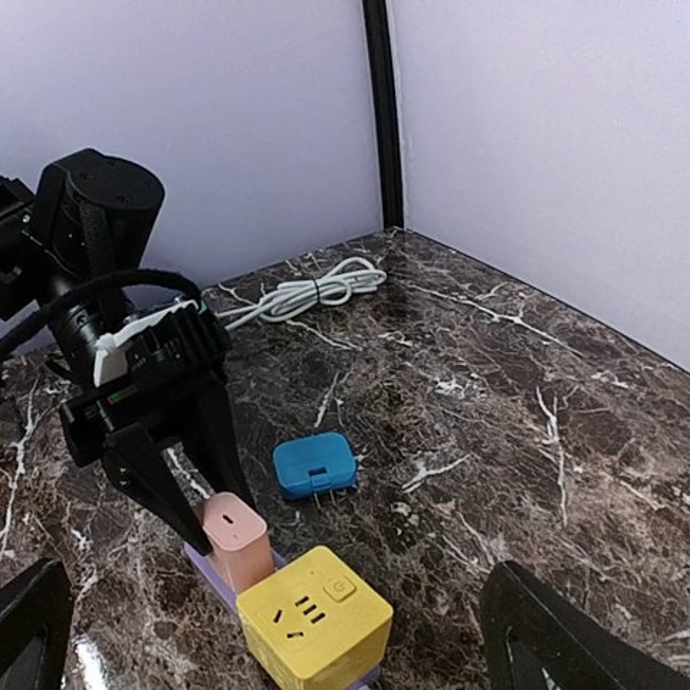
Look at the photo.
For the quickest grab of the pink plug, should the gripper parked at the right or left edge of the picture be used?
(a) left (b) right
(a) left
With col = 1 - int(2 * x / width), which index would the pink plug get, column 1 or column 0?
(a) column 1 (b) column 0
(a) column 1
